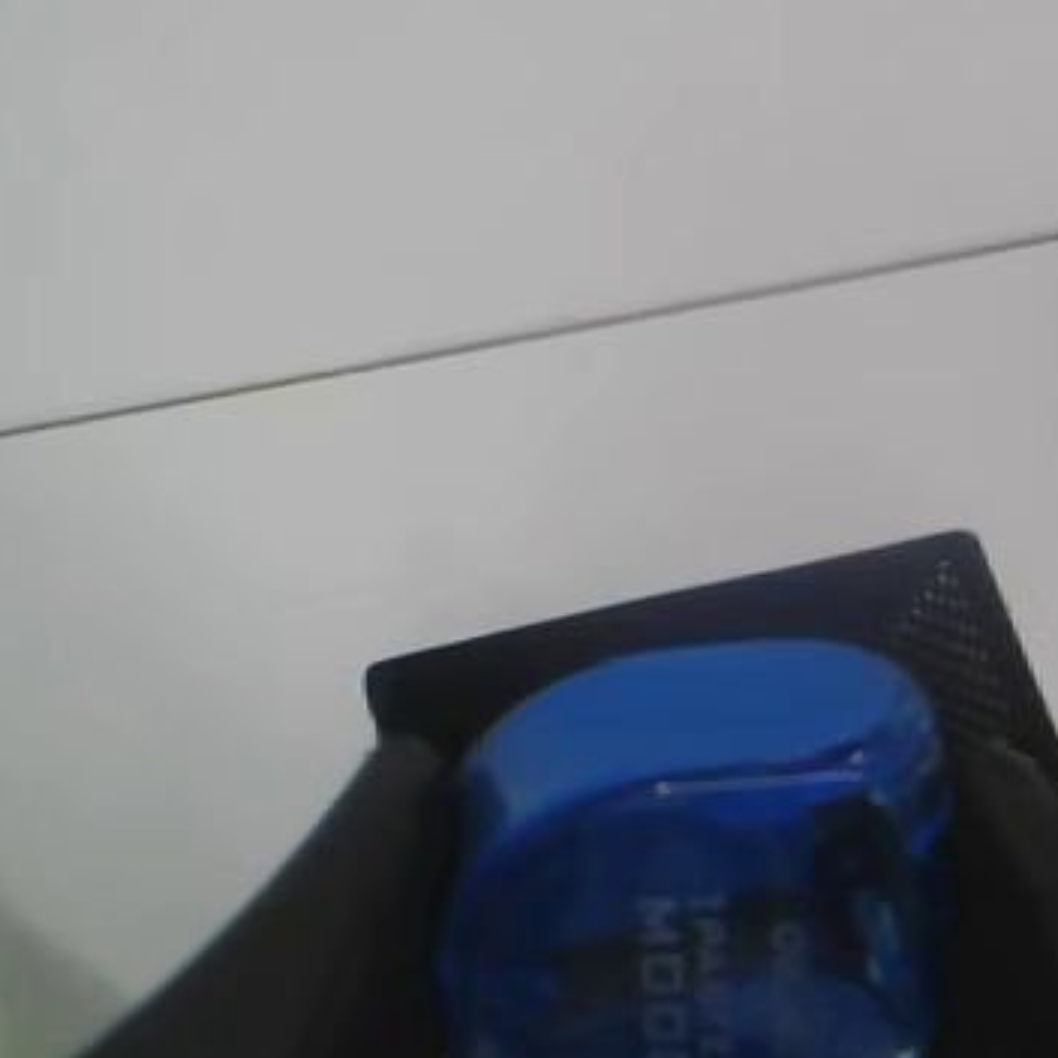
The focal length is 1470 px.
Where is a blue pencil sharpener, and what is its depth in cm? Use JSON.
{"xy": [692, 915], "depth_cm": 10.2}
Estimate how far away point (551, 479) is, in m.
0.281
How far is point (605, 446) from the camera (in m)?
0.286
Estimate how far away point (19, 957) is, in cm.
23.1
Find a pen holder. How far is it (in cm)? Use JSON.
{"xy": [957, 623], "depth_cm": 16.2}
